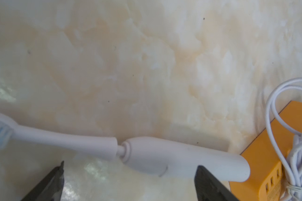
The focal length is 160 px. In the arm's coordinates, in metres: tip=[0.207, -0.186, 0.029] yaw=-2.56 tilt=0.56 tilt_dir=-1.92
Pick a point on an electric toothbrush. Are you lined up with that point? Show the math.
Electric toothbrush: at (150, 156)
Going straight down, the gripper lands at: (121, 163)
Error right in the picture ~ 0.018 m
Error up in the picture ~ 0.004 m
Picture right, in the arm's axes = (cos(yaw), sin(yaw)) = (cos(-2.56), sin(-2.56)) = (-0.836, -0.549)
Picture up, in the arm's axes = (-sin(yaw), cos(yaw)) = (0.549, -0.836)
Move = error right * picture right + error up * picture up = 0.018 * (-0.836, -0.549) + 0.004 * (0.549, -0.836) = (-0.013, -0.013) m
Target = tip + move = (0.207, -0.186) + (-0.013, -0.013) = (0.194, -0.199) m
Distance to move = sqrt((-0.013)**2 + (-0.013)**2) = 0.018 m
Lined up (within 0.02 m)? 0.018 < 0.02, so yes
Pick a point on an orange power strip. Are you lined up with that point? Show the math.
Orange power strip: at (257, 151)
Going straight down, the gripper lands at: (121, 163)
Error right in the picture ~ 0.172 m
Error up in the picture ~ -0.034 m (measured in the arm's xy plane; from this camera angle, the point appears above the landing spot)
Picture right, in the arm's axes = (cos(yaw), sin(yaw)) = (cos(-2.56), sin(-2.56)) = (-0.836, -0.549)
Picture up, in the arm's axes = (-sin(yaw), cos(yaw)) = (0.549, -0.836)
Move = error right * picture right + error up * picture up = 0.172 * (-0.836, -0.549) + (-0.034) * (0.549, -0.836) = (-0.162, -0.066) m
Target = tip + move = (0.207, -0.186) + (-0.162, -0.066) = (0.045, -0.252) m
Distance to move = sqrt((-0.162)**2 + (-0.066)**2) = 0.175 m
Lined up (within 0.02 m)? 0.175 >= 0.02, so no
